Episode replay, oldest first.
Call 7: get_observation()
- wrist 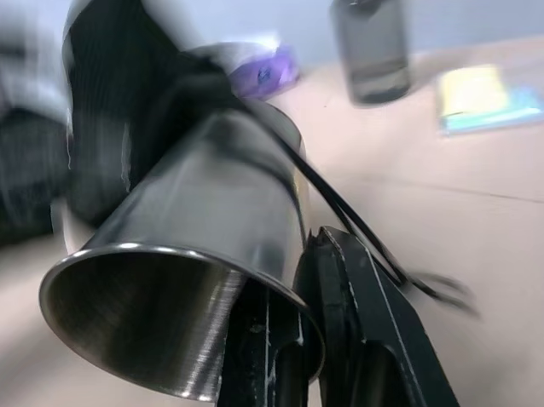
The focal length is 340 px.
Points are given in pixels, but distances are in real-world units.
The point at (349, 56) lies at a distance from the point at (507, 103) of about 191 mm.
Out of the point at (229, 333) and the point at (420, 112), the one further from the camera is the point at (420, 112).
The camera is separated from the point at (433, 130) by 336 mm.
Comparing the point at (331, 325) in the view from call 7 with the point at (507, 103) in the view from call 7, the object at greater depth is the point at (507, 103) in the view from call 7.
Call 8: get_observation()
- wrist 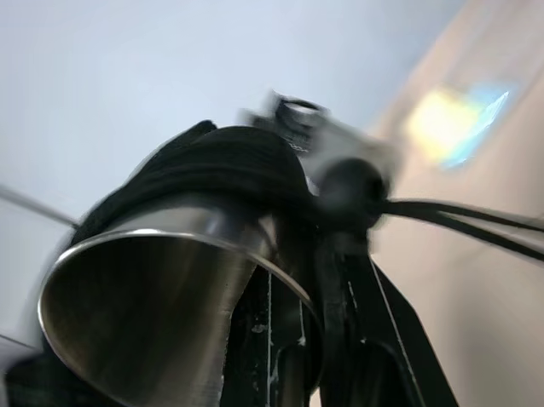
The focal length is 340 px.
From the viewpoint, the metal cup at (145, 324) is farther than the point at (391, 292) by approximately 31 mm.
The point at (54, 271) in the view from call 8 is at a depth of 62 mm.
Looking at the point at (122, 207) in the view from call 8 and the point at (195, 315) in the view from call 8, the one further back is the point at (195, 315) in the view from call 8.
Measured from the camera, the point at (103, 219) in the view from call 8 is 69 mm away.
